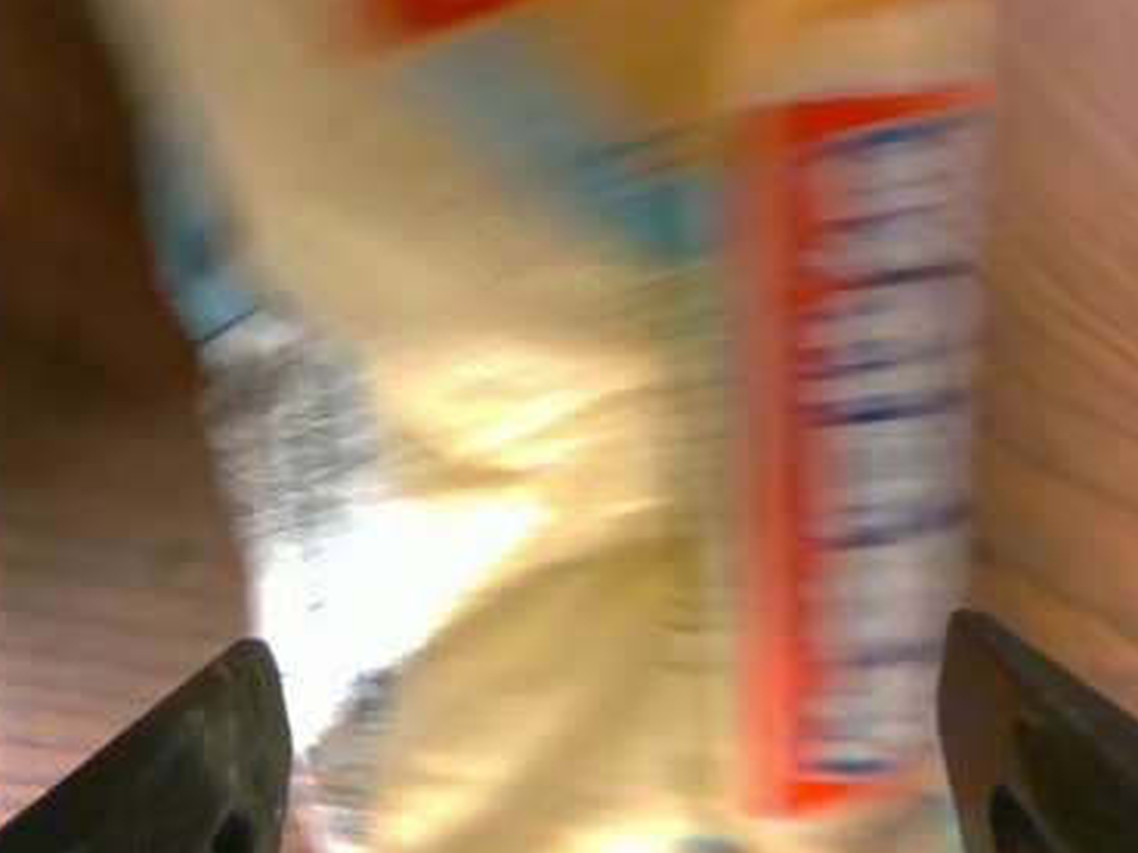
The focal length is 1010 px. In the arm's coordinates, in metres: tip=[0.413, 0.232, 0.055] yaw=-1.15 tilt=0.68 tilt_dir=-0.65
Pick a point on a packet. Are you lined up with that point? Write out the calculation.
Packet: pixel (527, 579)
Spot straight below the gripper: (363, 557)
Offset right in the image ~ 0.026 m
Offset up in the image ~ -0.008 m
Image right, in the arm's axes = (cos(yaw), sin(yaw)) = (cos(-1.15), sin(-1.15)) = (0.408, -0.913)
Image up, in the arm's axes = (-sin(yaw), cos(yaw)) = (0.913, 0.408)
Move = offset right * image right + offset up * image up = 0.026 * (0.408, -0.913) + (-0.008) * (0.913, 0.408) = (0.003, -0.027) m
Target = tip + move = (0.413, 0.232) + (0.003, -0.027) = (0.416, 0.205) m
Length of the move = sqrt(0.003**2 + (-0.027)**2) = 0.027 m
Lined up (within 0.02 m)? 0.027 >= 0.02, so no
